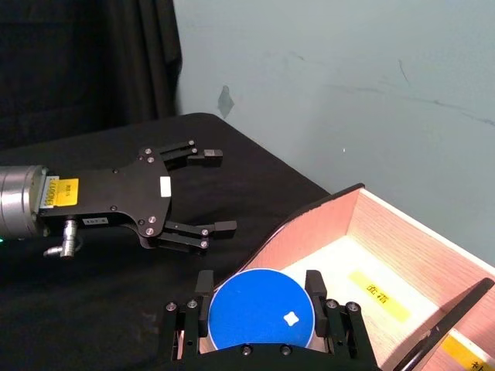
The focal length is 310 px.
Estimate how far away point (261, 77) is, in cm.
55.7
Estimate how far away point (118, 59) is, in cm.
78.0
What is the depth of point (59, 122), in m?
0.759
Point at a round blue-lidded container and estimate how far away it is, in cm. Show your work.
Position in the image: (260, 307)
Endpoints: (210, 309), (312, 307)
Size in the image = √((312 − 210)² + (309 − 307)²) = 102 px
Physical size ≈ 4.6 cm
Distance from the camera = focal length × physical size ÷ size in the image = 310 × 4.6 ÷ 102 = 14.0 cm
